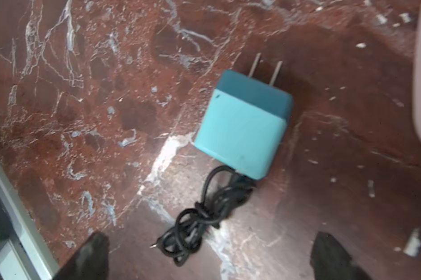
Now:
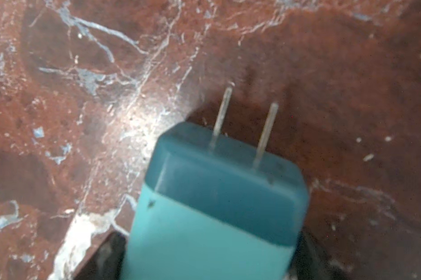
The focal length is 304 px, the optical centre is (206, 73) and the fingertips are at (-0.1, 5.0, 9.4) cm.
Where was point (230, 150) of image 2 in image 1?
[256, 80]
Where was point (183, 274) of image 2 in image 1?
[231, 131]
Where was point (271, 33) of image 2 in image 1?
[282, 35]
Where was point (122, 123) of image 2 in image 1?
[201, 83]
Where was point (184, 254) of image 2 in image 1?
[231, 122]
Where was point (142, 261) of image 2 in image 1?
[210, 123]
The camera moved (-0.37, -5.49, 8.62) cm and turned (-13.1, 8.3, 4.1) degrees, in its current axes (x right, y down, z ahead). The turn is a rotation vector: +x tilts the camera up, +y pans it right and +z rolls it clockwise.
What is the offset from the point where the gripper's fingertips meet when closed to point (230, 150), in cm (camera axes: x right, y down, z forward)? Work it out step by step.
In image 1: (256, 80)
Lens distortion: small
Corrected for the turn = (256, 80) rotated by (13.1, -8.3, -4.1) degrees = (210, 8)
Shift in y = 8 − 150 = -142 px
Pixels from centre = 8 − 73 = -65 px
Depth = (focal length × move down − pixels from centre × move ahead) / shift = (304 × (-5.49) − (-65) × 8.62) / (-142) = (-1668.96 − (-560.3)) / (-142) = -1108.66 / (-142) = 7.8 cm
Right of the camera = (x − centre x) × depth / focal length = (230 − 206) × 7.8 / 304 = 0.6 cm
Down from the camera = (y − centre y) × depth / focal length = (150 − 73) × 7.8 / 304 = 2.0 cm
Offset = (right, down, depth) − fingertips = (0.6, 2.0, 7.8) − (-0.1, 5.0, 9.4) = (0.7, -3.0, -1.6) cm
Between the fingers? no
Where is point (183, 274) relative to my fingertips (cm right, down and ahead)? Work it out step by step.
In image 1: (231, 131)
Lens distortion: small
Corrected for the turn = (231, 131) rotated by (13.1, -8.3, -4.1) degrees = (188, 60)
Shift in y = 60 − 274 = -214 px
Pixels from centre = 60 − 73 = -13 px
Depth = (focal length × move down − pixels from centre × move ahead) / shift = (304 × (-5.49) − (-13) × 8.62) / (-214) = (-1668.96 − (-112.06)) / (-214) = -1556.9 / (-214) = 7.3 cm
Right of the camera ≈ -0.5 cm
Down from the camera ≈ 4.5 cm
Offset = (right, down, depth) − fingertips = (-0.5, 4.5, 7.3) − (-0.1, 5.0, 9.4) = (-0.4, -0.5, -2.1) cm
Between the fingers? maybe
